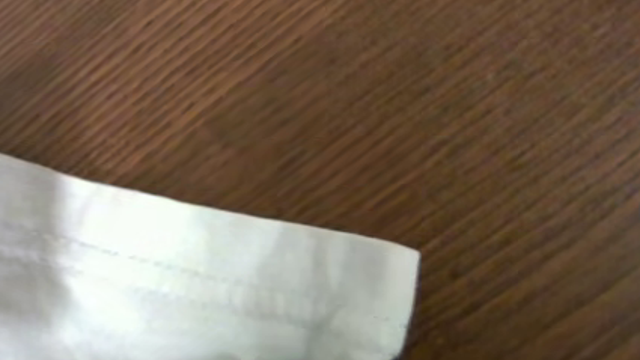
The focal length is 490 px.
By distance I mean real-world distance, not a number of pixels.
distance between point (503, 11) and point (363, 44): 0.031 meters
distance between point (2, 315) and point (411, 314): 0.094 meters
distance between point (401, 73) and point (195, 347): 0.075 meters
